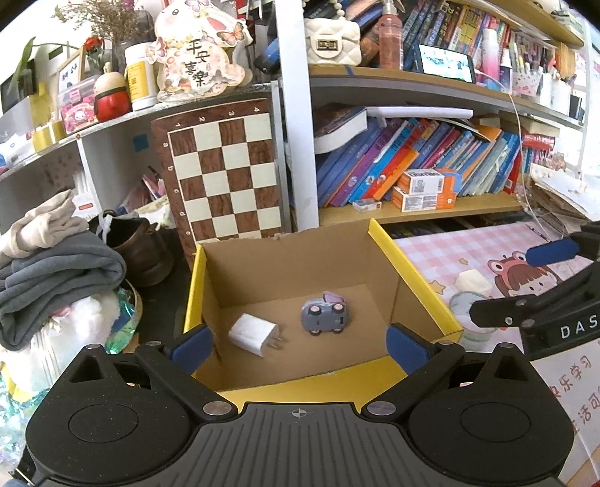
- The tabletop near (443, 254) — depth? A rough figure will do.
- 49 cm
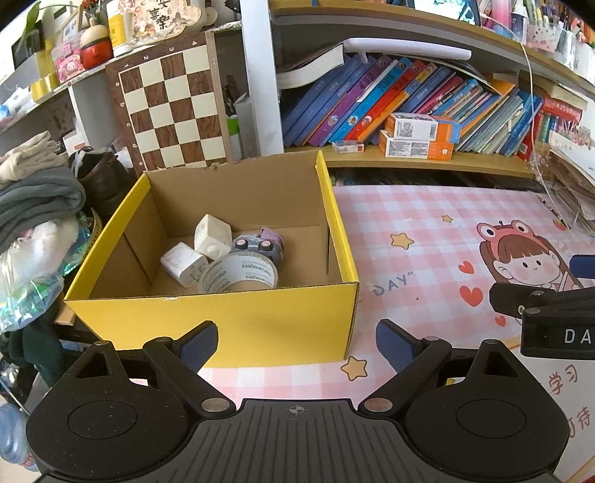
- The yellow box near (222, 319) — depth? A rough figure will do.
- 19 cm
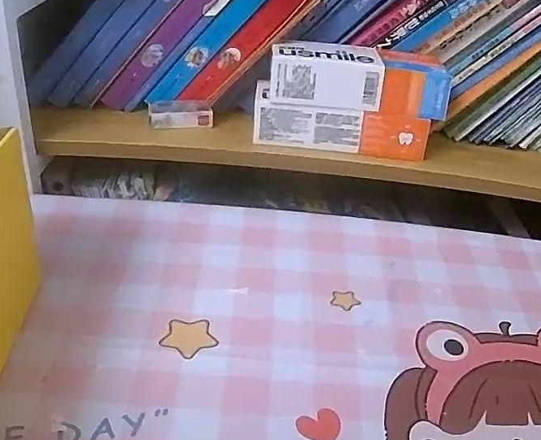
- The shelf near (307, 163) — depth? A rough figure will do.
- 50 cm
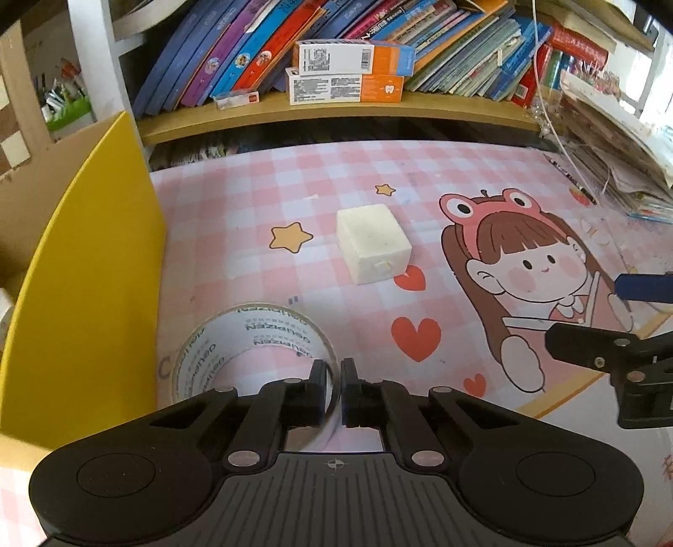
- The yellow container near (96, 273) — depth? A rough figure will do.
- 12 cm
